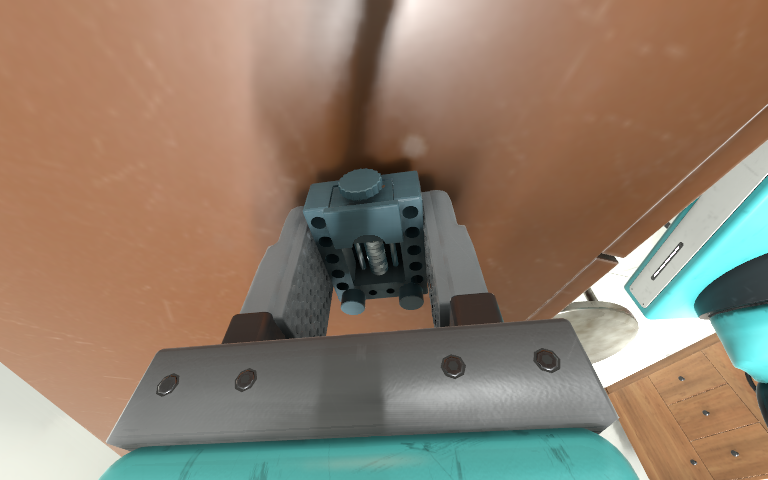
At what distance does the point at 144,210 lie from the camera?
0.148 metres

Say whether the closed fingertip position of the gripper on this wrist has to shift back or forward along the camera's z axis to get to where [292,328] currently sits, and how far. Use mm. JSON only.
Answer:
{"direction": "back", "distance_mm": 43}

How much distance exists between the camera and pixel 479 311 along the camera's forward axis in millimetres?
73

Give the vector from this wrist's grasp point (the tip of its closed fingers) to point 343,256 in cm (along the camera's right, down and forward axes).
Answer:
(-1.2, 1.0, -1.1)

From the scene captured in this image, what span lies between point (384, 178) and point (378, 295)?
0.180ft

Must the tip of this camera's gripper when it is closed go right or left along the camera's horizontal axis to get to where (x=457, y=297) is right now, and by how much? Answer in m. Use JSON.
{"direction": "right", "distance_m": 0.023}

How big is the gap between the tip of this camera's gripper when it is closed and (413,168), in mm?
34

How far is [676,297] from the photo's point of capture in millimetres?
496

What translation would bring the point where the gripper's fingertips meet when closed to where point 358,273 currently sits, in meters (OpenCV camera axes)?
(-0.007, 0.018, 0.007)

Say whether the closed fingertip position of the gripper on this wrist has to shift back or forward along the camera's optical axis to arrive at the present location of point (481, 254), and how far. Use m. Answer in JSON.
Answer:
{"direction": "forward", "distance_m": 0.040}

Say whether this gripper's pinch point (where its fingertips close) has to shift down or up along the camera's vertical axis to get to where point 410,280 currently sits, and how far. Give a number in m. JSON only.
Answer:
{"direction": "down", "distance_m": 0.021}

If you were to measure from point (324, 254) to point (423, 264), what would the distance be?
4.0 cm

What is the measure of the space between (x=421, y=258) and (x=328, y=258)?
1.50 inches

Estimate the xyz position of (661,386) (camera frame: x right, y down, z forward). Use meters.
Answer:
(2.225, 1.174, 2.412)

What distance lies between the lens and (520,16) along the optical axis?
9.6cm

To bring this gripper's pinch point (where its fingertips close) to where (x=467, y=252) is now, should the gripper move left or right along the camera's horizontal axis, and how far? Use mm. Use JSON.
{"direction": "right", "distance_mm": 29}

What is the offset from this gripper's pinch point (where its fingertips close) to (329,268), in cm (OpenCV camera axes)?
(-1.8, 1.5, -0.6)

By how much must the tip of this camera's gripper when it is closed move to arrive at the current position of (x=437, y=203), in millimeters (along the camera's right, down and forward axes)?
(24, -10, -23)

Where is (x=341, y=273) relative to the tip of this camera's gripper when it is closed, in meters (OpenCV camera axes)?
(-0.014, 0.018, 0.000)

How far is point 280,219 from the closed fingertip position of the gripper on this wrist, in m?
0.053
